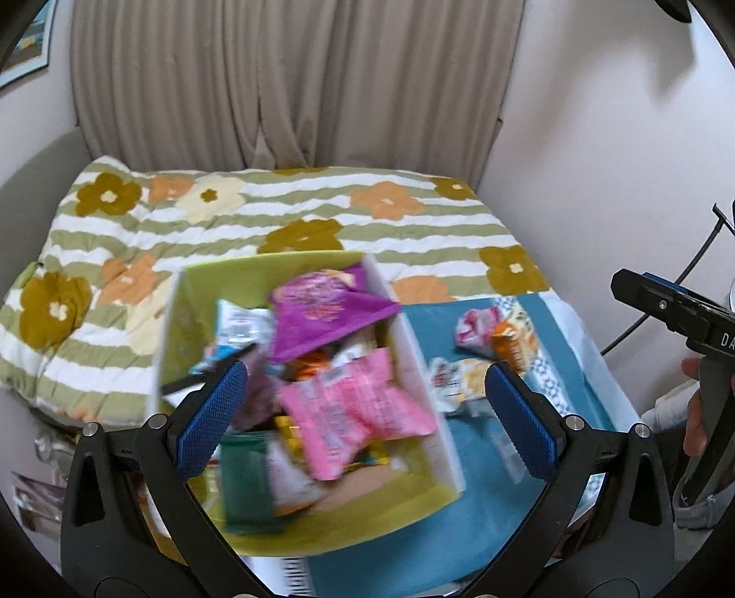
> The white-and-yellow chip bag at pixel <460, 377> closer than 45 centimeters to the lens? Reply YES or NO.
YES.
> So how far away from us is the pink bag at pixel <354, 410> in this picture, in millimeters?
250 millimeters.
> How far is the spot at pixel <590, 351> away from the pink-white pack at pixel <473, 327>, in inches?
11.1 inches.
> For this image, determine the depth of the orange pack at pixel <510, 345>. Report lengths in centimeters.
40.6 centimeters.
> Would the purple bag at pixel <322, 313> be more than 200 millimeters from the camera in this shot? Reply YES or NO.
YES.
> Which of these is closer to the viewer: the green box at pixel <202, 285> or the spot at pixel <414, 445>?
The spot at pixel <414, 445>.
